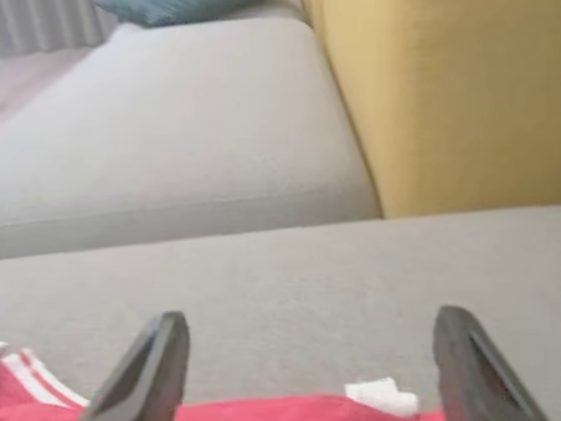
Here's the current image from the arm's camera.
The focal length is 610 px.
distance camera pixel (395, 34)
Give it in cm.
Approx. 59.5 cm.

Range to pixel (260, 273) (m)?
Approx. 0.428 m.

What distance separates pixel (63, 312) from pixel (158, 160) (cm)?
Approx. 35.3 cm.

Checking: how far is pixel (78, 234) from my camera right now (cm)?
Approx. 67.7 cm.

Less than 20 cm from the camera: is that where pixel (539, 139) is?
No.

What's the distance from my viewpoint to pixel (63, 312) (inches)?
Approx. 16.1 in.

